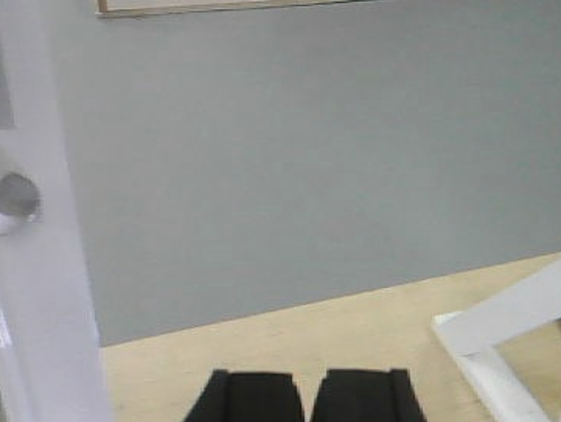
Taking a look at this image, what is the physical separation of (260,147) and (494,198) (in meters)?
0.624

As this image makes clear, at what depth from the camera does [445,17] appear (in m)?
2.843

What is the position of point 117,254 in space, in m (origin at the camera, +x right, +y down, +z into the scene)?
(-0.350, 0.093, 1.658)

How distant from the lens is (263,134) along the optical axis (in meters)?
2.101

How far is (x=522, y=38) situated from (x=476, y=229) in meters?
1.219

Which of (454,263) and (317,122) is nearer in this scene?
(454,263)

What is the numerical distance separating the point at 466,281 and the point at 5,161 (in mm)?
1257

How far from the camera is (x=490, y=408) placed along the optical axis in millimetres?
1315

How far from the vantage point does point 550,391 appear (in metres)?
1.391

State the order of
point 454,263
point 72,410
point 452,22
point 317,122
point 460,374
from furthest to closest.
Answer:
point 452,22 > point 317,122 > point 454,263 > point 460,374 > point 72,410

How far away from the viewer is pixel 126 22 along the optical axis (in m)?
2.660

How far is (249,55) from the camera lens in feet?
8.240

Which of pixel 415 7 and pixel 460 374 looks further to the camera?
pixel 415 7

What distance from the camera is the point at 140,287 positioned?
5.182 feet

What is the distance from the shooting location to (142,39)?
8.394ft

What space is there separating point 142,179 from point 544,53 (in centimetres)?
151.7

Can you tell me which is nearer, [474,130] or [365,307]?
[365,307]

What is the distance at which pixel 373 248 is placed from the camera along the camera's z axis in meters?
1.713

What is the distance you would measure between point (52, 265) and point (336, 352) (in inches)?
37.32

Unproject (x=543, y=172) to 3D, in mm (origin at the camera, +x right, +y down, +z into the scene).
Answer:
(696, -104, 2013)

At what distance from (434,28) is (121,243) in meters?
1.574

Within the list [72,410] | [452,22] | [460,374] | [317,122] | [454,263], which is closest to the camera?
[72,410]

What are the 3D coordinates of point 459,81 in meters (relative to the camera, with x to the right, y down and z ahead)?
(0.567, -0.411, 2.424)
